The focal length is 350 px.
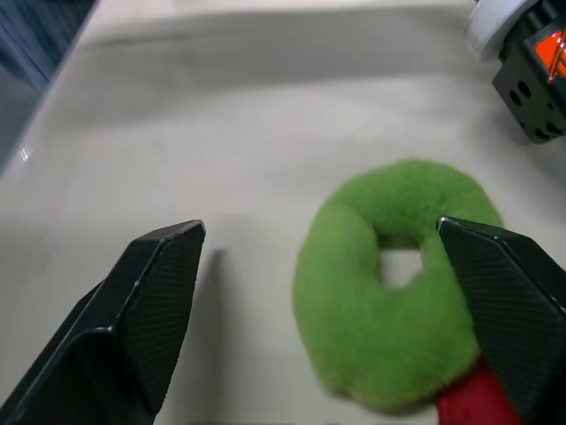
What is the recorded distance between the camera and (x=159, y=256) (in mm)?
70

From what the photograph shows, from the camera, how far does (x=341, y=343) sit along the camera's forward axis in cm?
8.2

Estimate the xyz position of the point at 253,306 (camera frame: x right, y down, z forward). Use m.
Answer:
(-0.009, 0.027, 0.101)

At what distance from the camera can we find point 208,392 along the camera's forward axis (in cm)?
8.7

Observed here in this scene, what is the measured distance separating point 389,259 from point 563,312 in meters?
0.056

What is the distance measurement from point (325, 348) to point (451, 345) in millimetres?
30

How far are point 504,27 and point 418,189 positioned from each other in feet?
0.233

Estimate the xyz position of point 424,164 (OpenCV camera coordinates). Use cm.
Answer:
(4.5, -1.6, 10.9)

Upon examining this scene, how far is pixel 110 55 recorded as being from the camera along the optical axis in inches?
7.00

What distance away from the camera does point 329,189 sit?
0.124 meters

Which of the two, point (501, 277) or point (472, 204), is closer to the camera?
point (501, 277)

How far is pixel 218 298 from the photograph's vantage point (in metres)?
0.102

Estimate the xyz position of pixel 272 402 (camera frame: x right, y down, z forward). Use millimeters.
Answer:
(-3, 48, 87)

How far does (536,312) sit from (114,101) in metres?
0.178

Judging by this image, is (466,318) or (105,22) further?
(105,22)

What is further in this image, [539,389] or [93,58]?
[93,58]

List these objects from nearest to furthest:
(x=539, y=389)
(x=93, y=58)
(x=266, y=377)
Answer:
(x=539, y=389) < (x=266, y=377) < (x=93, y=58)

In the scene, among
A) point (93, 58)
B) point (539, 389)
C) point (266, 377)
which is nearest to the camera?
point (539, 389)

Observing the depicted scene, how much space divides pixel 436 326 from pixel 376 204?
0.039 metres

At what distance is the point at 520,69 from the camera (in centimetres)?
11.8

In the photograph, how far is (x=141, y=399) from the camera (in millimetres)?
64

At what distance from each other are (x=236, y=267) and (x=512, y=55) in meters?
0.120

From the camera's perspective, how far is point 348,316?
0.085 meters
